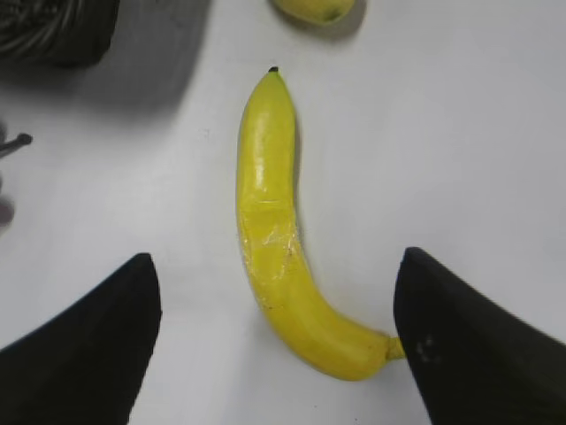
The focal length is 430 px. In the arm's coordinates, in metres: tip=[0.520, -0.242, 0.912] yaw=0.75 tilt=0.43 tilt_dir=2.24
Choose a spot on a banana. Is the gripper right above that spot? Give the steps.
Banana: at (340, 347)
Going straight down, the gripper lands at: (269, 246)
Gap right in the picture ≈ 0.036 m
Gap up in the picture ≈ -0.051 m
Picture right, in the arm's axes = (cos(yaw), sin(yaw)) = (cos(0.75), sin(0.75)) = (0.732, 0.682)
Picture up, in the arm's axes = (-sin(yaw), cos(yaw)) = (-0.682, 0.732)
Move = gap right × picture right + gap up × picture up = 0.036 × (0.732, 0.682) + (-0.051) × (-0.682, 0.732) = (0.061, -0.013) m
New position = tip + move = (0.520, -0.242) + (0.061, -0.013) = (0.581, -0.255) m
Length of the move = √(0.061² + (-0.013)²) = 0.062 m
Lined up (within 0.02 m)? 0.062 ≥ 0.02, so no
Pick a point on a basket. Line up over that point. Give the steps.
Basket: at (65, 33)
Going straight down, the gripper lands at: (269, 246)
Gap right in the picture ≈ -0.084 m
Gap up in the picture ≈ 0.092 m
Picture right, in the arm's axes = (cos(yaw), sin(yaw)) = (cos(0.75), sin(0.75)) = (0.732, 0.682)
Picture up, in the arm's axes = (-sin(yaw), cos(yaw)) = (-0.682, 0.732)
Move = gap right × picture right + gap up × picture up = -0.084 × (0.732, 0.682) + 0.092 × (-0.682, 0.732) = (-0.124, 0.010) m
New position = tip + move = (0.520, -0.242) + (-0.124, 0.010) = (0.396, -0.232) m
Length of the move = √((-0.124)² + 0.010²) = 0.124 m
Lined up before moving (within 0.02 m)? 0.124 ≥ 0.02, so no
